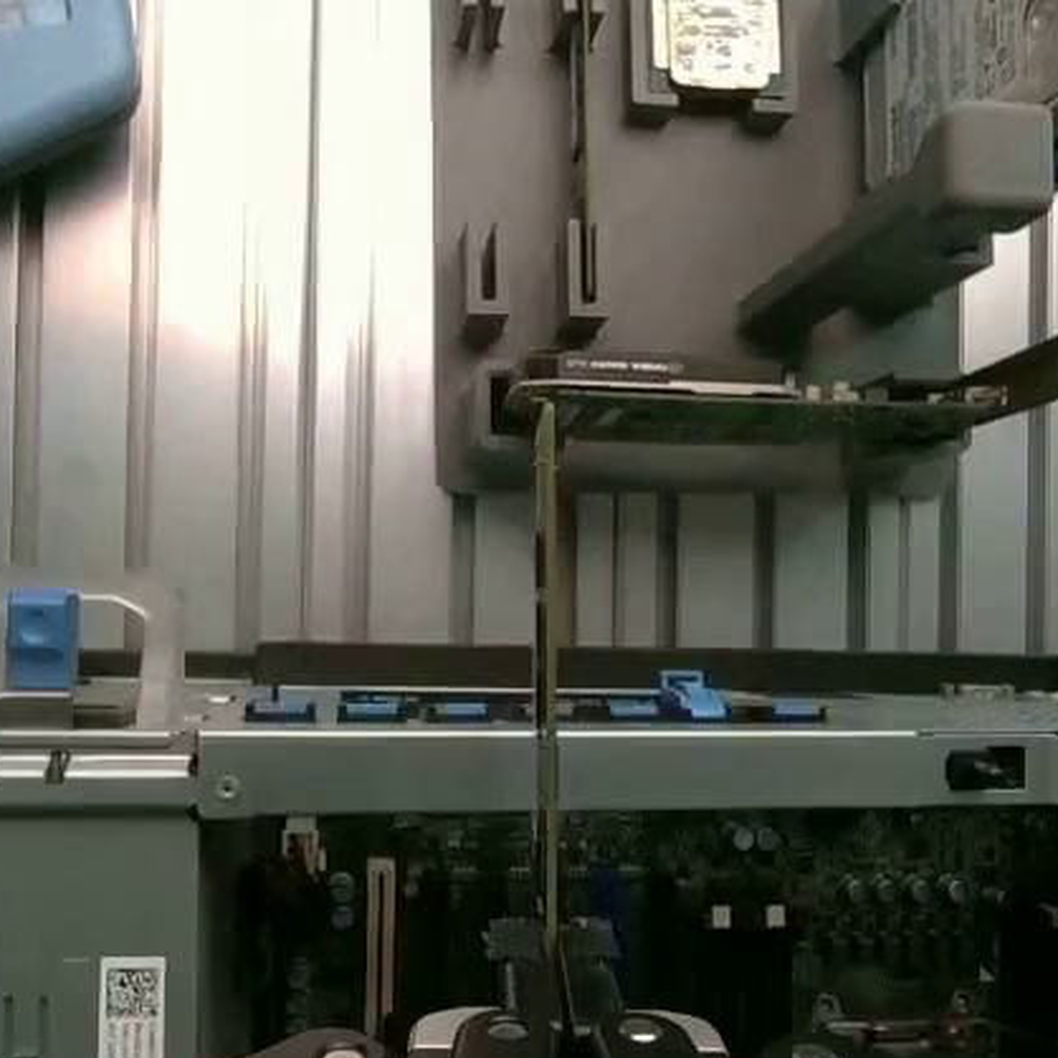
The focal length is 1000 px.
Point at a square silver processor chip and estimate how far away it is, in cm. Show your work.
Position in the image: (709, 44)
Edge pixels: (654, 45), (780, 45)
Size in pixels = 780 - 654 = 126 px
Physical size: about 4.9 cm
Distance = focal length * physical size / size in pixels = 1000 * 4.9 / 126 = 38.9 cm
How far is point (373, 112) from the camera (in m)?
0.372
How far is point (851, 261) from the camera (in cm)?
31.4
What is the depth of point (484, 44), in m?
0.372
